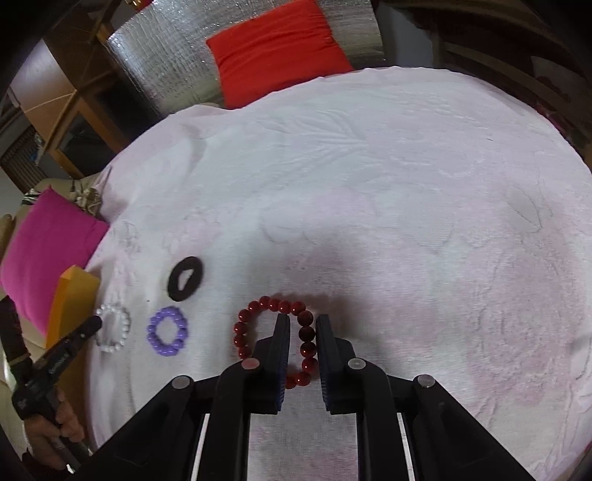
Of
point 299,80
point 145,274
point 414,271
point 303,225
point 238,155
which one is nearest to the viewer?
point 414,271

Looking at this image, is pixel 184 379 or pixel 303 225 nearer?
pixel 184 379

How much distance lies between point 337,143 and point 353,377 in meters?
0.23

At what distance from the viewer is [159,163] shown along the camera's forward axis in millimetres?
419

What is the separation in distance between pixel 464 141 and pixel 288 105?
0.30 meters

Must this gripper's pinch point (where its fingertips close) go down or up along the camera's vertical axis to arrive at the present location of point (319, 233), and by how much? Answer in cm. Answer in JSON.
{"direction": "up", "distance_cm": 5.7}

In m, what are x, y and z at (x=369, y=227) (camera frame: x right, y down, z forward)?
(0.051, -0.024, 0.160)

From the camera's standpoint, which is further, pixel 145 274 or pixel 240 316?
pixel 145 274

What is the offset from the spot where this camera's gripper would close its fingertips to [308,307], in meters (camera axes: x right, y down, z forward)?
(0.005, -0.006, 0.019)

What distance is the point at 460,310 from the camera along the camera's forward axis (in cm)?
11.3

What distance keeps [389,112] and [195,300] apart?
1.026 ft

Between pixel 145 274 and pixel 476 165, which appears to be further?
pixel 145 274

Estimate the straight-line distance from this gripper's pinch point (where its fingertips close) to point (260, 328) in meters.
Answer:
0.04

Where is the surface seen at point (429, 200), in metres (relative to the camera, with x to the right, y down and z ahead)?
(0.103, -0.048, 0.155)

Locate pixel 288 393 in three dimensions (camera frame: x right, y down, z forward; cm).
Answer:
(-0.7, 8.2, 12.4)

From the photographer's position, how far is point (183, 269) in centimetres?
20.7

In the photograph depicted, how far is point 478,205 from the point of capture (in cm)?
13.9

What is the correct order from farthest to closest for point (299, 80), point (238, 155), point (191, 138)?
point (299, 80) → point (191, 138) → point (238, 155)

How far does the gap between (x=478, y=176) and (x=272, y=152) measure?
23.2cm

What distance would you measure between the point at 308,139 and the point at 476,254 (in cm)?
22.1

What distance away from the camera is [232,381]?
6.8cm

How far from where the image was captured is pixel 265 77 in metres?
0.49

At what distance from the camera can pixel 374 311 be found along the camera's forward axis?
0.434 ft

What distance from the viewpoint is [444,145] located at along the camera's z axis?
179mm

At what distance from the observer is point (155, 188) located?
0.39m

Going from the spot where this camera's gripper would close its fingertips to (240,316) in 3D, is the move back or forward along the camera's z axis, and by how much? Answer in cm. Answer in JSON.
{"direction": "forward", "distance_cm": 2.6}

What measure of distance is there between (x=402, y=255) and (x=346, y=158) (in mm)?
115
